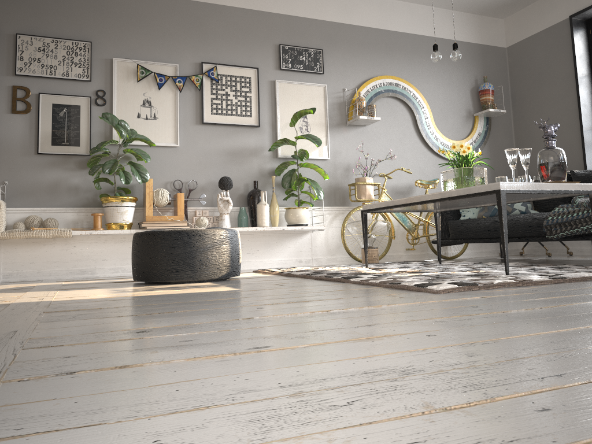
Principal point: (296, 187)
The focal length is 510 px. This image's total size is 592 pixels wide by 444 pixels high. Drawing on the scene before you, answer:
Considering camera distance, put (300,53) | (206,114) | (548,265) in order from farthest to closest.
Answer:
(300,53), (206,114), (548,265)

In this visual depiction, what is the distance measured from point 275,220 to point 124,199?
1.37m

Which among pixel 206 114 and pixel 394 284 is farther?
pixel 206 114

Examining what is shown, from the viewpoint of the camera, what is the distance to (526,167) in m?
3.02

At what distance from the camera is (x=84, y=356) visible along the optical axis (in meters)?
1.04

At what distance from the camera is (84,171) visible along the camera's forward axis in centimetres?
443

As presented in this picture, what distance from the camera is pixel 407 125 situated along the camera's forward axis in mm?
5797

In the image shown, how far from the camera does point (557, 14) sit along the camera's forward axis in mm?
5830

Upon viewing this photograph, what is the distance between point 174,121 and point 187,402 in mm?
4259

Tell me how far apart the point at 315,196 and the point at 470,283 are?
278 cm

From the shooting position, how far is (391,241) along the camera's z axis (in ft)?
17.3

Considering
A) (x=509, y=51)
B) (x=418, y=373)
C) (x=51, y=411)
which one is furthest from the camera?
(x=509, y=51)

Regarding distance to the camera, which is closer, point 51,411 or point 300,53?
point 51,411

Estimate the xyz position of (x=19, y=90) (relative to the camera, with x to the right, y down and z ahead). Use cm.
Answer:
(-233, -81, 431)

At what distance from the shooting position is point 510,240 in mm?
4227

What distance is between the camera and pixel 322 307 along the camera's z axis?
5.65 ft

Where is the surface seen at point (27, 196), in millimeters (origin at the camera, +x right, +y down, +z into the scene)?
(-2226, 81, 4240)

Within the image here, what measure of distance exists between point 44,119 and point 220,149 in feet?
5.04

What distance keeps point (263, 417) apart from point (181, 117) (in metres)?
4.40

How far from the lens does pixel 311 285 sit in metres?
2.67

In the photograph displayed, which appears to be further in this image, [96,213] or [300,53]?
[300,53]

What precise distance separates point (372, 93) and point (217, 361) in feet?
16.2

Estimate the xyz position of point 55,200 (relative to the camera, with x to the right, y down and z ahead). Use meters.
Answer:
(-2.03, 0.11, 4.32)
